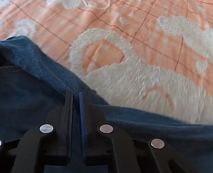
Input: Between the spot at pixel (51, 101) and the spot at pixel (124, 35), which is nearer the lens? Use a full sentence.
Output: When the spot at pixel (124, 35) and the spot at pixel (51, 101) are compared by distance to the camera, the closer is the spot at pixel (51, 101).
Input: I want to know how far the spot at pixel (47, 152) is from the camera. Use a full sentence.
Output: The spot at pixel (47, 152) lies at roughly 2.6 inches from the camera.
Input: Is it the spot at pixel (145, 152) or the spot at pixel (3, 60) that's farther from the camera? Use a full sentence.
Output: Of the spot at pixel (145, 152) and the spot at pixel (3, 60), the camera is farther from the spot at pixel (3, 60).
Input: what's the real distance the spot at pixel (47, 152) to the spot at pixel (145, 152)
Use a full sentence.
Output: A string stretched from the spot at pixel (47, 152) to the spot at pixel (145, 152) would measure 1.8 inches.
Input: Please tell me the depth of the spot at pixel (41, 143) as seen from the camera. Use a full sentence.
Output: Looking through the camera, the spot at pixel (41, 143) is about 2.6 inches away.
Input: What's the z-distance of the spot at pixel (26, 166) from the camera? Use a full sentence.
Output: Seen from the camera, the spot at pixel (26, 166) lies at a depth of 2.1 inches.
